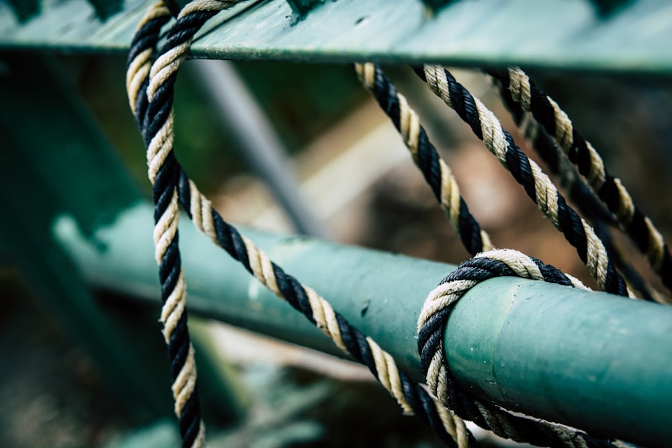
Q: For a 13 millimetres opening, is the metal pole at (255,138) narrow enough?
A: no
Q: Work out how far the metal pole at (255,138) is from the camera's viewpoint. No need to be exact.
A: about 741 millimetres
